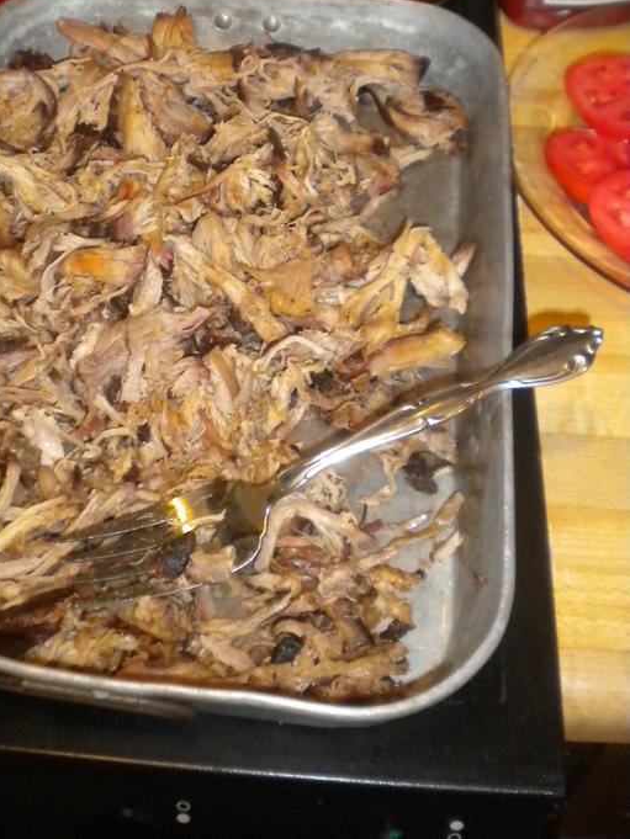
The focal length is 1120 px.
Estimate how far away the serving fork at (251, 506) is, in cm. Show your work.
Edge pixels: (81, 581), (597, 354)
True size ~ 18.9 cm
Size in pixels = sqrt((597 - 81)**2 + (581 - 354)**2) = 564 px
Depth = focal length * true size / size in pixels = 1120 * 18.9 / 564 = 37.5 cm
